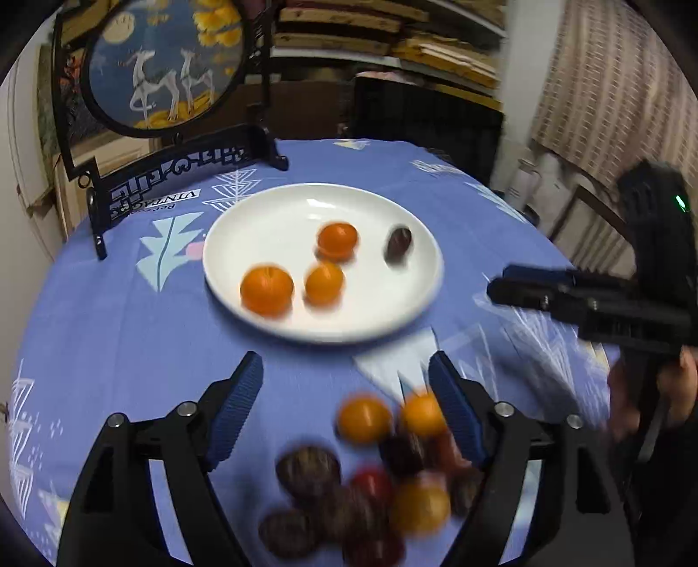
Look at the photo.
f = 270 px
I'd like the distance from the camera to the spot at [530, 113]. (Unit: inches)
~41.7 inches

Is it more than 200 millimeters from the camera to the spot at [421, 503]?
no

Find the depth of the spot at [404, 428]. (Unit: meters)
~0.163 meters

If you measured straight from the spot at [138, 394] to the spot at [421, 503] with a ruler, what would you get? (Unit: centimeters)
~23.0 centimeters

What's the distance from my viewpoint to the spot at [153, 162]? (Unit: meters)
~0.326 meters

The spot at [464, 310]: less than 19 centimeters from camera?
no

